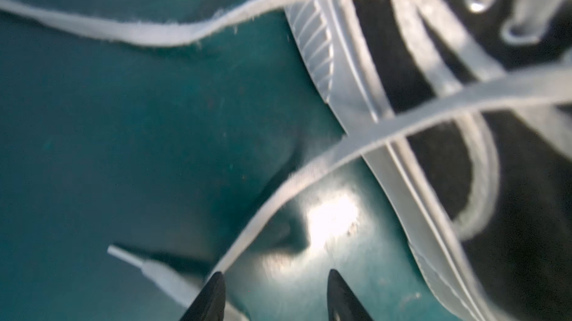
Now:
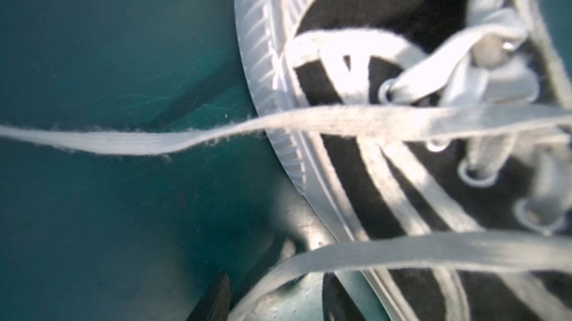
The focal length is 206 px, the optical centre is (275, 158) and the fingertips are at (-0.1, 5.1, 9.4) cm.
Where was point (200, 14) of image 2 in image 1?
out of view
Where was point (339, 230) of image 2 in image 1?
[363, 120]
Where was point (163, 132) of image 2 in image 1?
[193, 23]
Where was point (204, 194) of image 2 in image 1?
[230, 99]
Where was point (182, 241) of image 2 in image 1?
[209, 144]
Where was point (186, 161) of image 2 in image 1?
[213, 64]
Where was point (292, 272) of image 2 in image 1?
[313, 176]
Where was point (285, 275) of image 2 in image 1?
[305, 180]
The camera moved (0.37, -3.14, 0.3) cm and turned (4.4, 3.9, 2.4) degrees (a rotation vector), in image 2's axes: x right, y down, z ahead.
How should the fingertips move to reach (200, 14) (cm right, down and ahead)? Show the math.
Match in image 1: out of view, so can't triangulate
Depth by eye ≈ 8.3 cm
Right of the camera ≈ -3.0 cm
Down from the camera ≈ -5.4 cm
Offset = (right, down, depth) - fingertips = (-3.0, -5.4, 8.3) - (-0.1, 5.1, 9.4) = (-2.9, -10.5, -1.1) cm
Between the fingers? no
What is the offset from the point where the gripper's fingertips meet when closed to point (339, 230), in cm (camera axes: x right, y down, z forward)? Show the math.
Match in image 1: (363, 120)
Lens distortion: small
Without the rotation = (363, 120) rotated by (-4.4, -3.9, -2.4) degrees = (345, 134)
Parallax in y = 134 - 230 = -96 px
Pixels from centre = 134 - 158 = -24 px
Depth = (focal length × move down - pixels from centre × move ahead) / parallax = (206 × (-3.14) - (-24) × 0.3) / (-96) = (-646.84 - (-7.2)) / (-96) = -639.64 / (-96) = 6.7 cm
Right of the camera = (x - centre x) × depth / focal length = (339 - 275) × 6.7 / 206 = 2.1 cm
Down from the camera = (y - centre y) × depth / focal length = (230 - 158) × 6.7 / 206 = 2.3 cm
Offset = (right, down, depth) - fingertips = (2.1, 2.3, 6.7) - (-0.1, 5.1, 9.4) = (2.2, -2.8, -2.7) cm
Between the fingers? no
